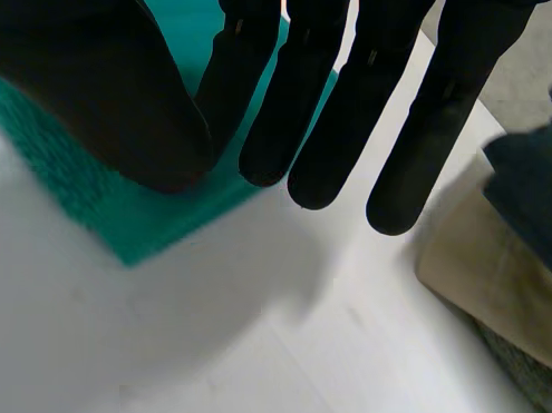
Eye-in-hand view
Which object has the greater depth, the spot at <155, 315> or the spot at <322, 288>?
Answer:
The spot at <322, 288> sits farther back.
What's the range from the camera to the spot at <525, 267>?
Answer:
Close to 194 mm.
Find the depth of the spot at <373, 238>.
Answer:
Somewhere near 212 mm.
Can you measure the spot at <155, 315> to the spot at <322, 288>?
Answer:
Looks like 72 mm.
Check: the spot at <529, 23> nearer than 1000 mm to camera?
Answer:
yes
